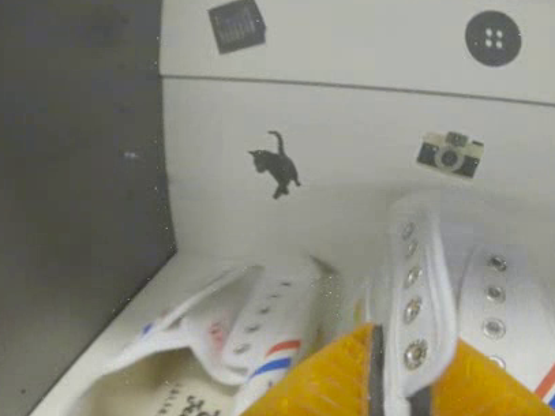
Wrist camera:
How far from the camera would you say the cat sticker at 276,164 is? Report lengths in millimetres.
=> 305mm
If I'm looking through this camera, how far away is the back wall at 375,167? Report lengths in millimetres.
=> 290mm
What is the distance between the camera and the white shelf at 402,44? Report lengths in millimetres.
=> 251mm
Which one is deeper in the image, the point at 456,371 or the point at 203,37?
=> the point at 203,37
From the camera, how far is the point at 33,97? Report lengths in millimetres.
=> 190mm
